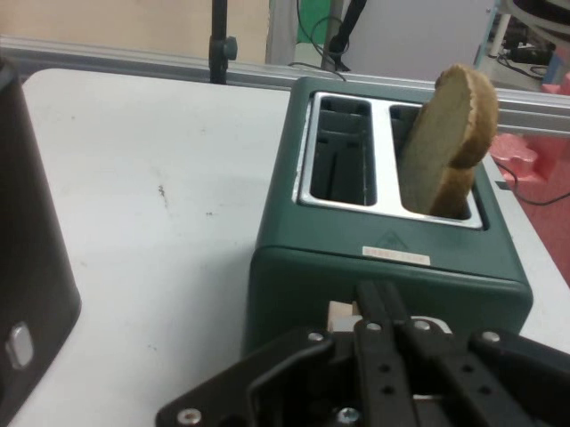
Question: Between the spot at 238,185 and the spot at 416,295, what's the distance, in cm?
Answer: The segment joining the spot at 238,185 and the spot at 416,295 has a length of 36.2 cm.

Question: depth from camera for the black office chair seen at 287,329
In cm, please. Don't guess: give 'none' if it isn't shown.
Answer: none

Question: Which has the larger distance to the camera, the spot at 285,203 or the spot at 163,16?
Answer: From the camera's viewpoint, the farther of the spot at 285,203 and the spot at 163,16 is the spot at 163,16.

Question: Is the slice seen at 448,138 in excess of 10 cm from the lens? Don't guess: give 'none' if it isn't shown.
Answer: Yep.

